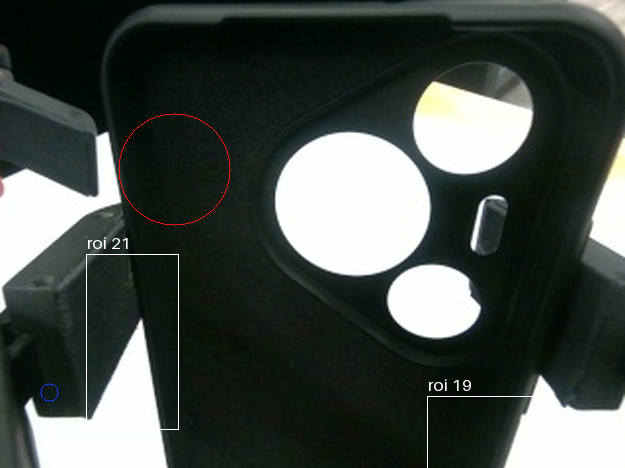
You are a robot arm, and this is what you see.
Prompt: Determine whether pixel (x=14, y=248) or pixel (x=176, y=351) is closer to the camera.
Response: pixel (x=176, y=351)

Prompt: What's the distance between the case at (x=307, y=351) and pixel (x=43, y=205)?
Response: 38.3 centimeters

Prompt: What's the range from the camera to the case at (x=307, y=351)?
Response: 8.0 centimeters

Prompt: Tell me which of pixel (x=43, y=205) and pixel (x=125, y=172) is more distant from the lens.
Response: pixel (x=43, y=205)

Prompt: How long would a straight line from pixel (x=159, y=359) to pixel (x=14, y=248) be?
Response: 33.2 centimeters

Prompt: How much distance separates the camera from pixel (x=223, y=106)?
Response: 6.6 centimeters

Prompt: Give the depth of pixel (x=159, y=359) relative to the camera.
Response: 8.3 centimeters

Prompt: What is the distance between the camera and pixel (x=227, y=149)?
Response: 6.9 centimeters

